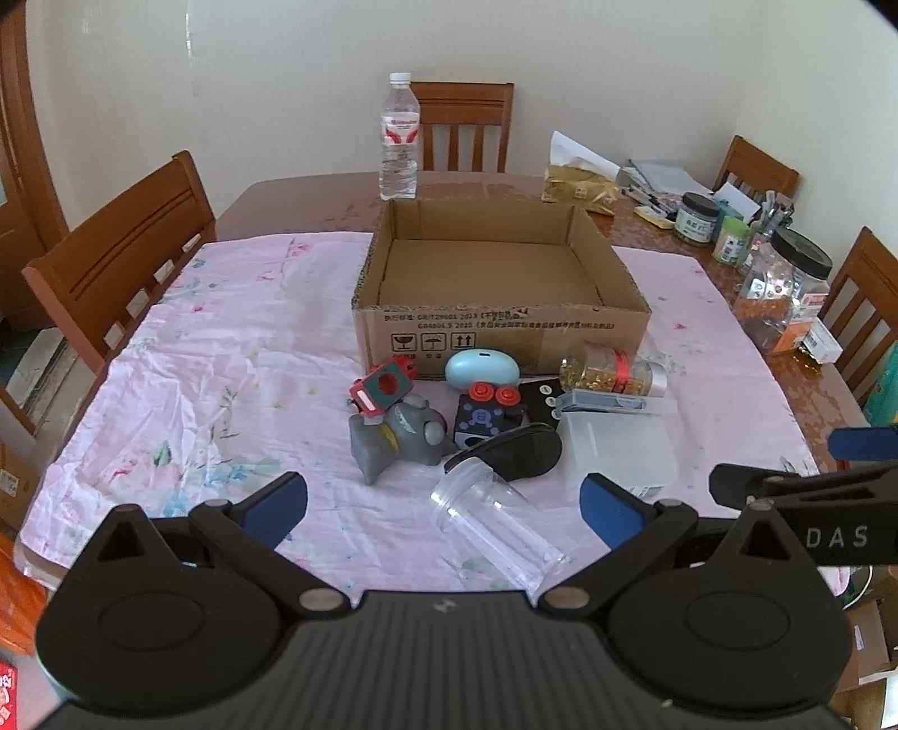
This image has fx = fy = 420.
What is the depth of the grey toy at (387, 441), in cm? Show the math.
Physical size ≈ 7.1 cm
Opposite edges: (352, 455), (445, 421)
Apparent size = √((445 - 352)² + (455 - 421)²) = 99 px
Distance = focal length × physical size / apparent size = 420 × 7.1 / 99 = 30.1 cm
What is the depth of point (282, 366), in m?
0.373
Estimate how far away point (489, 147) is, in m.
1.265
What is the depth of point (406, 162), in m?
0.606
